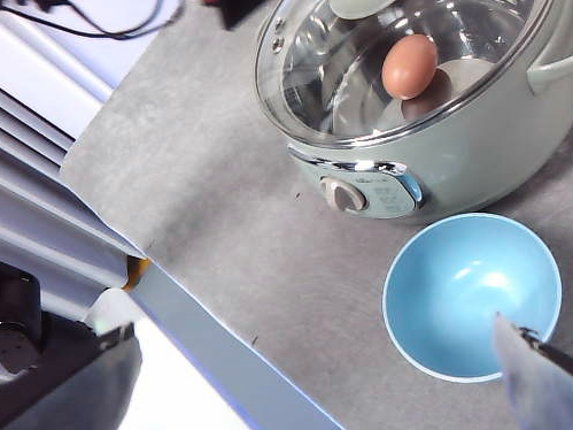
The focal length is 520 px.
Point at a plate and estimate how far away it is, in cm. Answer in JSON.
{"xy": [473, 296], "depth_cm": 39.5}
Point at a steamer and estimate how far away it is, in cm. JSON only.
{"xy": [451, 123], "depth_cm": 32.8}
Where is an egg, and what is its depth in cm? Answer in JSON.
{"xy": [411, 66], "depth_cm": 42.7}
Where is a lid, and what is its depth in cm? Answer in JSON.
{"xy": [405, 43], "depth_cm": 43.3}
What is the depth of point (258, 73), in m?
0.439
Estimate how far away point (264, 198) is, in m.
0.572
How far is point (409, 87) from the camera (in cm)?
43.5
